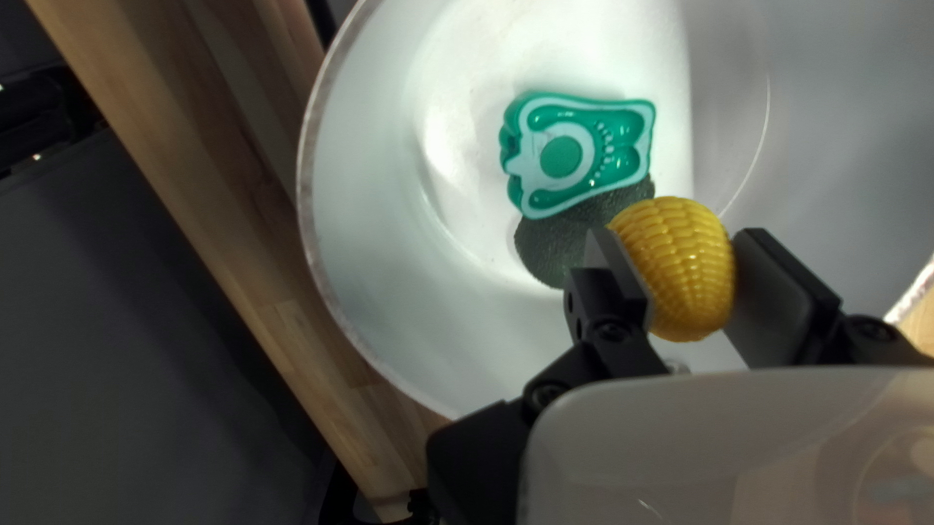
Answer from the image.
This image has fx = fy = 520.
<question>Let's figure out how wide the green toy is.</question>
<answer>Edge to edge, the green toy spans 60 mm.</answer>
